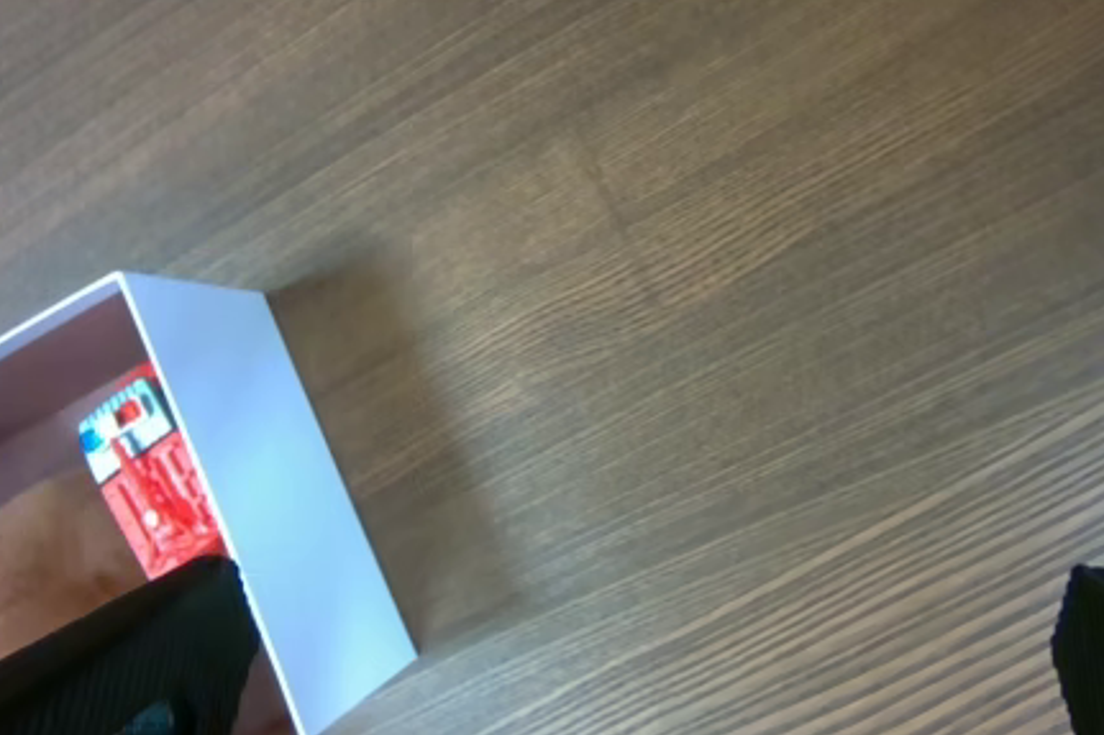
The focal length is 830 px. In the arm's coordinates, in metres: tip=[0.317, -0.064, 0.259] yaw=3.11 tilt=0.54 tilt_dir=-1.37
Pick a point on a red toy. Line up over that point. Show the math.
Red toy: pixel (142, 467)
Where the gripper would land: (740, 439)
Gap right in the picture ≈ -0.238 m
Gap up in the picture ≈ -0.011 m
Picture right, in the arm's axes = (cos(yaw), sin(yaw)) = (cos(3.11), sin(3.11)) = (-1.000, 0.032)
Picture up, in the arm's axes = (-sin(yaw), cos(yaw)) = (-0.032, -1.000)
Move = gap right * picture right + gap up * picture up = -0.238 * (-1.000, 0.032) + (-0.011) * (-0.032, -1.000) = (0.238, 0.003) m
Target = tip + move = (0.317, -0.064) + (0.238, 0.003) = (0.555, -0.061) m
Length of the move = sqrt(0.238^2 + 0.003^2) = 0.238 m
Lined up already (within 0.02 m)? 0.238 >= 0.02, so no
